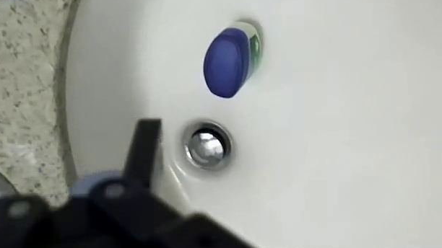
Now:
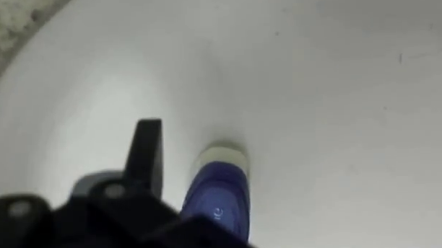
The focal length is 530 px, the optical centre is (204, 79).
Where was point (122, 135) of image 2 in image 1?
[181, 14]
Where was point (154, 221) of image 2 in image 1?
on the gripper
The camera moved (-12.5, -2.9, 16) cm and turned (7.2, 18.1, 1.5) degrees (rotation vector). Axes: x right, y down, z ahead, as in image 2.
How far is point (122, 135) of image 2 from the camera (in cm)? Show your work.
In image 1: (181, 14)
Lens distortion: small
Without the rotation = (181, 14) rotated by (-7.2, -18.1, -1.5) degrees = (5, 82)
Shift in x = 5 − 122 = -117 px
Pixels from centre = 5 − 204 = -199 px
Depth = (focal length × move right − pixels from centre × move ahead) / shift = (530 × (-12.5) − (-199) × 16) / (-117) = (-6625 − (-3184)) / (-117) = -3441 / (-117) = 29.4 cm
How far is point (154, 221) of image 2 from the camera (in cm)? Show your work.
In image 1: it moves with the camera, so can't triangulate
Depth ≈ 10.0 cm
